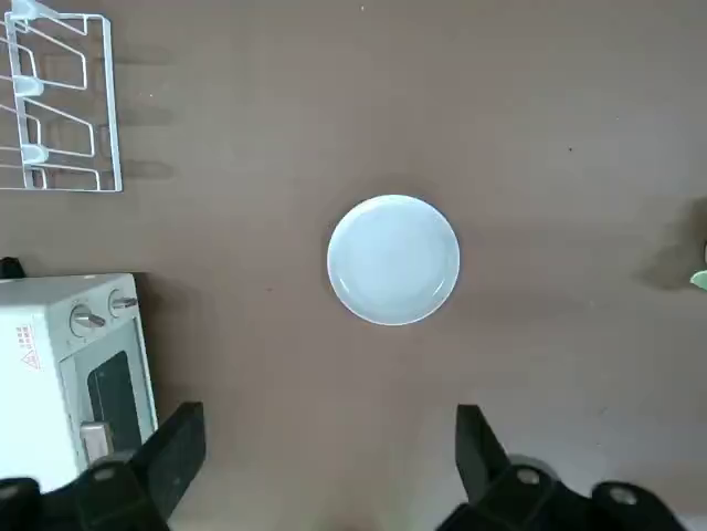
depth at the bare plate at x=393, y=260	60.8 centimeters
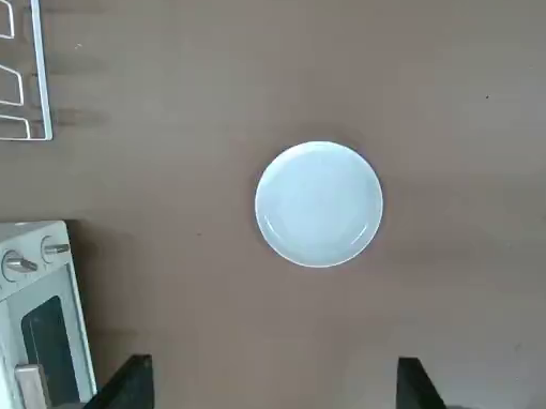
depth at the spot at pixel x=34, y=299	53.4 centimeters
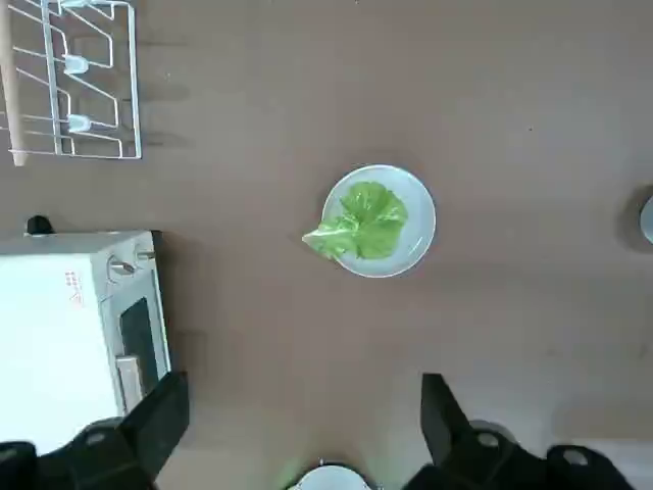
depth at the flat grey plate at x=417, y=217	64.9 centimeters
